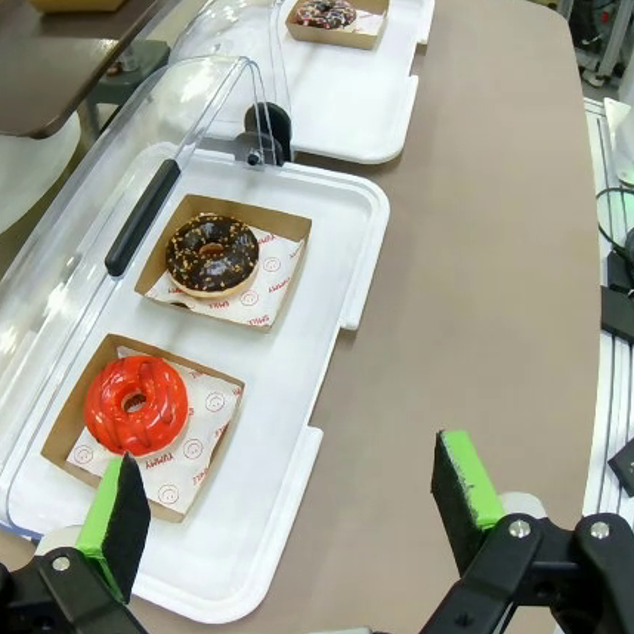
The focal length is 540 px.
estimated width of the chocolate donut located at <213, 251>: 9.1 cm.
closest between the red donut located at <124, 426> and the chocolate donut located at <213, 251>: The red donut.
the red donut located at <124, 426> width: 9.0 cm.
